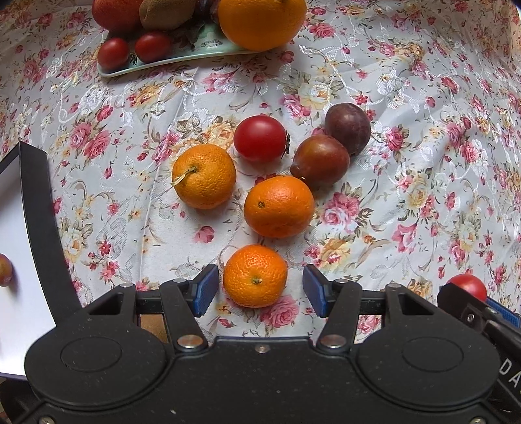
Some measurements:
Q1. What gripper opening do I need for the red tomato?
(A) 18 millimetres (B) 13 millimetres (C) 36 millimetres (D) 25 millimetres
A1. C

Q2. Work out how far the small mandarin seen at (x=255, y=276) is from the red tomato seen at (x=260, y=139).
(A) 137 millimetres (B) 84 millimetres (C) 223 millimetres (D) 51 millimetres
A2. B

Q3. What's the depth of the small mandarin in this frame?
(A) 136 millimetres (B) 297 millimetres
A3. A

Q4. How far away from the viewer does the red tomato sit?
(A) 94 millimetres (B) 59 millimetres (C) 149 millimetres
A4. C

